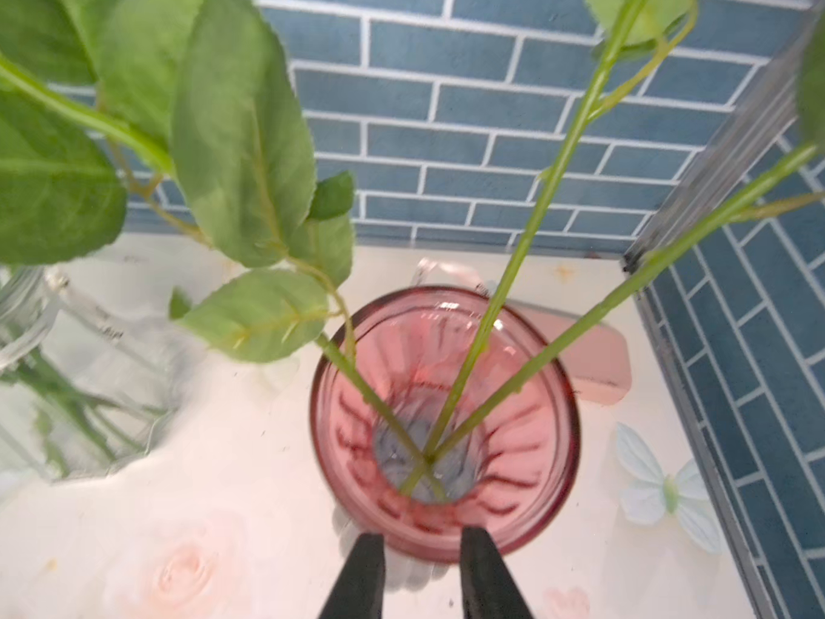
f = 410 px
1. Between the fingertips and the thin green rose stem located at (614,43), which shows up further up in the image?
The thin green rose stem located at (614,43).
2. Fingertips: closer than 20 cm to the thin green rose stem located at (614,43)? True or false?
True.
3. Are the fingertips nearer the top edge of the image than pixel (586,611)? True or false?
True.
